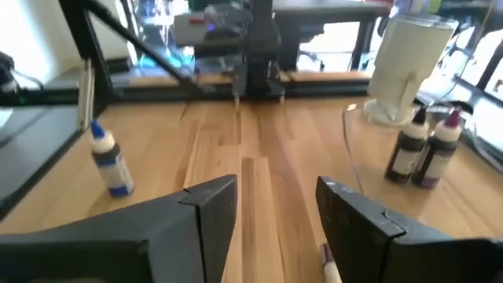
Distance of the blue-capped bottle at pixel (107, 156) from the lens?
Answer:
approximately 12.8 in
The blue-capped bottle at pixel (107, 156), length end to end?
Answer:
approximately 4.4 in
